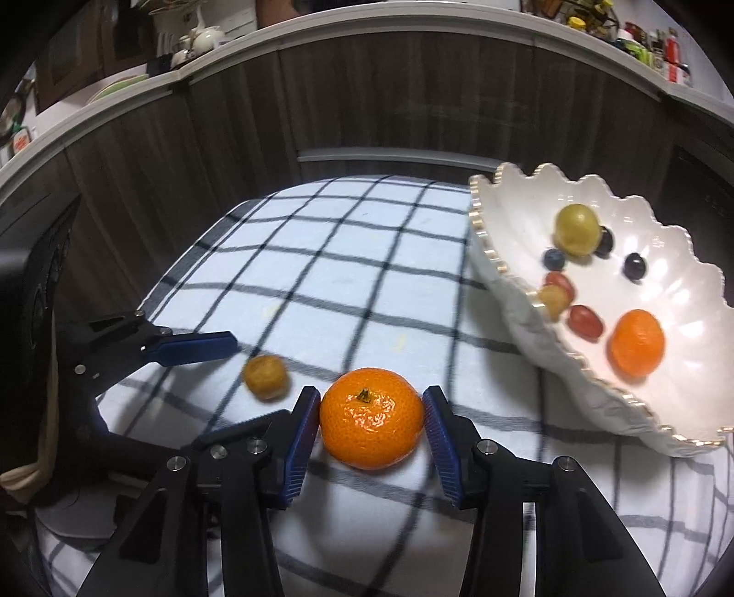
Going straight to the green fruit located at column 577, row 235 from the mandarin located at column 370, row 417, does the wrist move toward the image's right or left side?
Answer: right
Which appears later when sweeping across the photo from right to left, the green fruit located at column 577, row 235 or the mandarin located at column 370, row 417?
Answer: the mandarin
